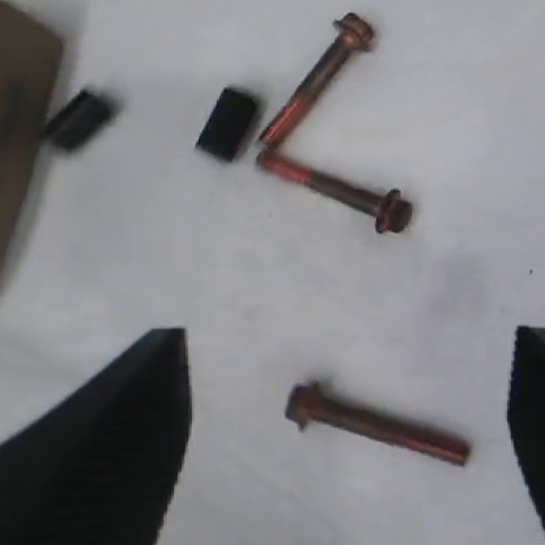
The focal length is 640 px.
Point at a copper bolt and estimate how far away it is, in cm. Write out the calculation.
Pixel: (307, 407)
Opposite edges: (288, 401), (465, 442)
Size in the image = √((465 - 288)² + (442 - 401)²) = 182 px
Physical size ≈ 7.1 cm
Distance = focal length × physical size / size in the image = 640 × 7.1 / 182 = 25.0 cm
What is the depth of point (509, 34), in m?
0.278
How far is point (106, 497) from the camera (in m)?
0.083
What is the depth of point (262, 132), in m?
0.286
